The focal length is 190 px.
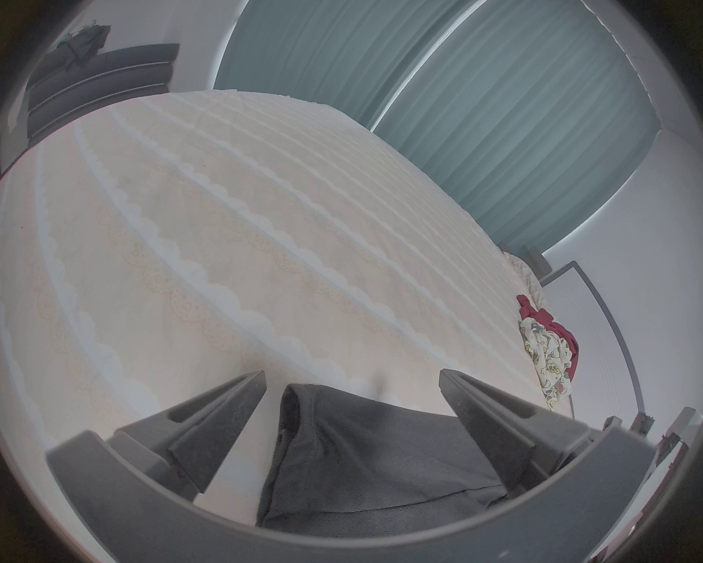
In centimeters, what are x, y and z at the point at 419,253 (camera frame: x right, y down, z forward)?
(11.4, -4.7, 30.3)

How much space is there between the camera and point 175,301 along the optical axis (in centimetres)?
9.2

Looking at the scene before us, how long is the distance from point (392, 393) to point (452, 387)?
75 mm

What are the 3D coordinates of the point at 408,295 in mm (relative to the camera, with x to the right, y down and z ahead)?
(68, 17, 221)

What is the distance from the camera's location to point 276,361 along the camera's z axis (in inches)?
4.32

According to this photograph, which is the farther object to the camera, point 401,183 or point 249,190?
point 401,183

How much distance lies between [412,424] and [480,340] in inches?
8.56

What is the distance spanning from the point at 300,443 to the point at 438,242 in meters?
0.410

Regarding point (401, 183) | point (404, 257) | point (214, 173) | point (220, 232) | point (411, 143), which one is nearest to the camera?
point (220, 232)

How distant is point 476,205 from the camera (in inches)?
49.98

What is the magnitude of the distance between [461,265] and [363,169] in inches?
12.45

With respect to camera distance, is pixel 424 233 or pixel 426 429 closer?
pixel 426 429

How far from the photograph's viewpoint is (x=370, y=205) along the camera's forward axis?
0.991ft

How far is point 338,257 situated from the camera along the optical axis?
0.193 meters

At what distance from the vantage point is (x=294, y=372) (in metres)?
0.112

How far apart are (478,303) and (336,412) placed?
356 millimetres

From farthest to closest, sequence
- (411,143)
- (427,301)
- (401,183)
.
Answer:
(411,143) → (401,183) → (427,301)

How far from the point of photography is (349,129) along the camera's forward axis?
0.648 metres

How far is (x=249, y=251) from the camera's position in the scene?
141mm

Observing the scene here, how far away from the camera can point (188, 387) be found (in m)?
0.074

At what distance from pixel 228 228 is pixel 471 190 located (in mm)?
1600

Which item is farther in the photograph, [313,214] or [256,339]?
[313,214]

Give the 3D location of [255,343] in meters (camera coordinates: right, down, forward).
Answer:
(-0.060, 0.039, 0.108)
